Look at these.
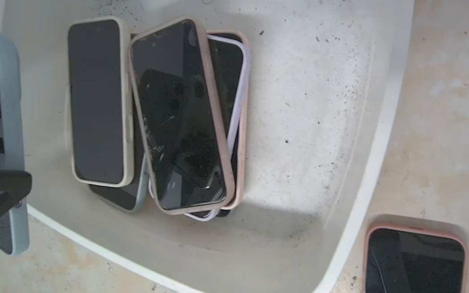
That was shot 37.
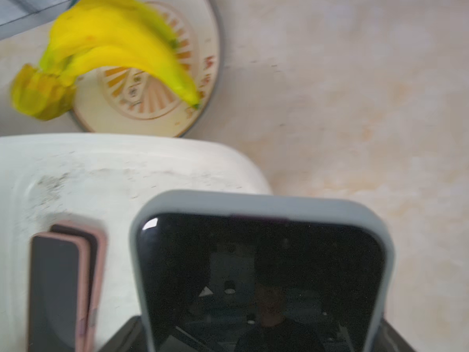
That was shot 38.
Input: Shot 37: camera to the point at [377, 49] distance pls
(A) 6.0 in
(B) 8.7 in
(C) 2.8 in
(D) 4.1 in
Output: B
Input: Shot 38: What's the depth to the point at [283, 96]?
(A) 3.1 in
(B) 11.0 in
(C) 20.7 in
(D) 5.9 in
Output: B
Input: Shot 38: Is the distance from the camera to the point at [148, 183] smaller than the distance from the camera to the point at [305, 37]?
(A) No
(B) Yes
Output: A
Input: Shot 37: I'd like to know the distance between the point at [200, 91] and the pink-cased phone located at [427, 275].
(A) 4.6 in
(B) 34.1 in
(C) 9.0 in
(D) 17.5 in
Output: C
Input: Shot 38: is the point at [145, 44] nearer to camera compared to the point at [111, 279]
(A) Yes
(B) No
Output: A
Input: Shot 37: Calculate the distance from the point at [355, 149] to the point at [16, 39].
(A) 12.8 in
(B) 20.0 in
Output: A
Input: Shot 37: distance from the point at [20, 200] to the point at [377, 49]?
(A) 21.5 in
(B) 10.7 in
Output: B
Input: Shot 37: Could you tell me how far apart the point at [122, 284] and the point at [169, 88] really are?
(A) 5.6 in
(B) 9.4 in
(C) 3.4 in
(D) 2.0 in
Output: B
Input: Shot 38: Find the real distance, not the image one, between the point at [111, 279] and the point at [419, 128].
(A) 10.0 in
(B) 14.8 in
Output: B
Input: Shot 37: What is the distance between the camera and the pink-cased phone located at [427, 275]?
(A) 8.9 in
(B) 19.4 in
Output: A
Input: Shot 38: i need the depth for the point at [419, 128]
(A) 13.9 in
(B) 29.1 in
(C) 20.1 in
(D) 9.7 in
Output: D
